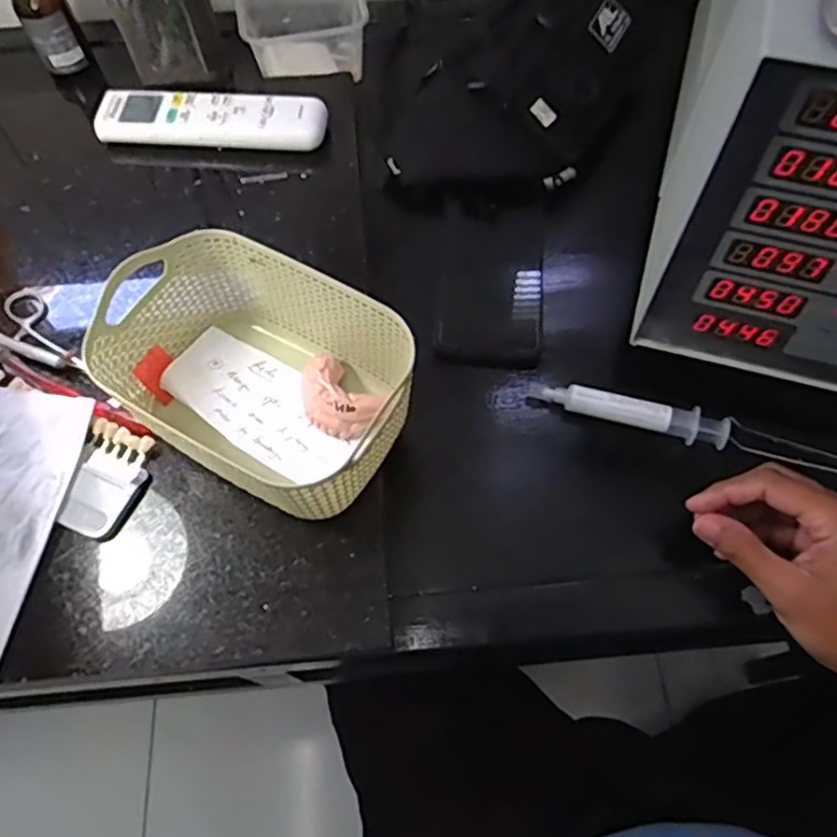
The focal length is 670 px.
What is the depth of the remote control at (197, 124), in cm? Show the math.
Opposite edges: (95, 115), (327, 124)
Actual size across the view ≈ 18.5 cm
Apparent size = √((327 - 95)² + (124 - 115)²) = 232 px
Depth = focal length · actual size / apparent size = 670 · 18.5 / 232 = 53.4 cm
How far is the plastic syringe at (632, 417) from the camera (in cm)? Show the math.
Opposite edges: (531, 386), (728, 442)
Actual size across the view ≈ 13.4 cm
Apparent size = √((728 - 531)² + (442 - 386)²) = 205 px
Depth = focal length · actual size / apparent size = 670 · 13.4 / 205 = 43.8 cm
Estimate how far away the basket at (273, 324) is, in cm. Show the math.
Opposite edges: (106, 279), (399, 436)
Actual size across the view ≈ 19.5 cm
Apparent size = √((399 - 106)² + (436 - 279)²) = 332 px
Depth = focal length · actual size / apparent size = 670 · 19.5 / 332 = 39.4 cm
